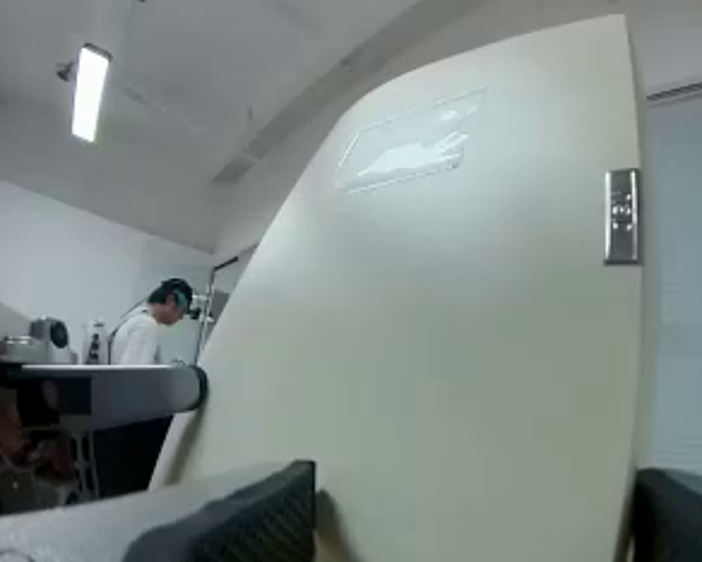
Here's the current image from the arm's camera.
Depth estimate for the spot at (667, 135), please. About 0.90m.
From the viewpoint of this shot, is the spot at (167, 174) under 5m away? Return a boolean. True
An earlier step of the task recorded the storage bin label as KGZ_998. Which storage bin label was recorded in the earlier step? KGZ_998
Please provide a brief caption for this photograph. Wrist-camera view of an indoor workspace
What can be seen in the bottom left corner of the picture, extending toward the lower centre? It appears to be a gripper finger with a dark, ridged pad at its tip.
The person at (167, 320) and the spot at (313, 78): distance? About 2.01m.
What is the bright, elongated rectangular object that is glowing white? It is a ceiling light fixture that is switched on.
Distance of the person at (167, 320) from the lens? About 1.95m.
